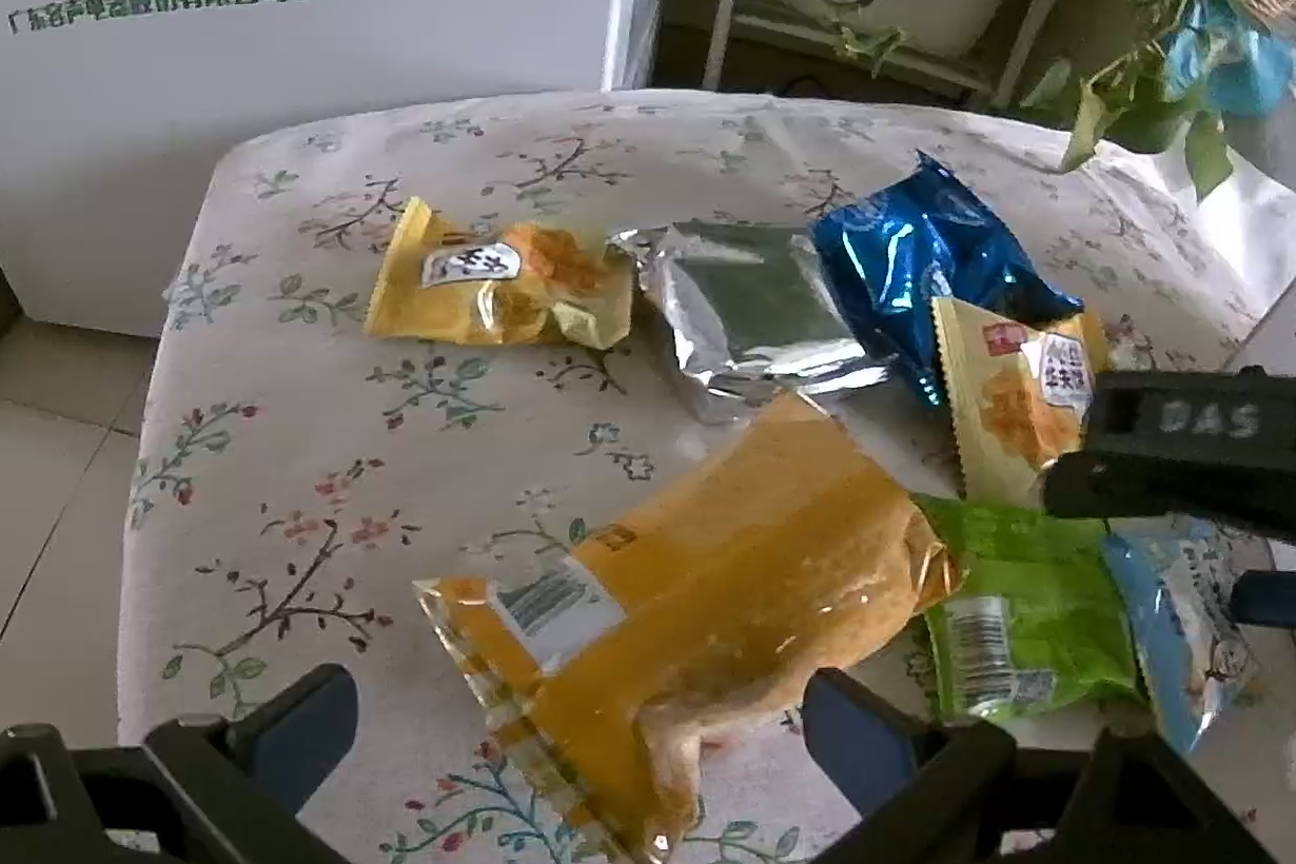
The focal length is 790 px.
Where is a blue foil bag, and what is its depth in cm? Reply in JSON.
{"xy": [903, 247], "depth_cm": 22.4}
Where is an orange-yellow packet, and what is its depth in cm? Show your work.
Position in the image: (528, 285)
Edge pixels: (383, 266), (632, 289)
Size in the image = √((632 - 383)² + (289 - 266)²) = 250 px
Actual size ≈ 7.8 cm
Depth = focal length · actual size / size in the image = 790 · 7.8 / 250 = 24.6 cm
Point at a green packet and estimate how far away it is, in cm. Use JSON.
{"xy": [1032, 636], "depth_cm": 18.1}
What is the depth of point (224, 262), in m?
0.260
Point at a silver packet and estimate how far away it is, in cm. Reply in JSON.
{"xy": [745, 303], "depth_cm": 21.8}
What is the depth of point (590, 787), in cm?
12.5
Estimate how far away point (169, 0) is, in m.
0.305
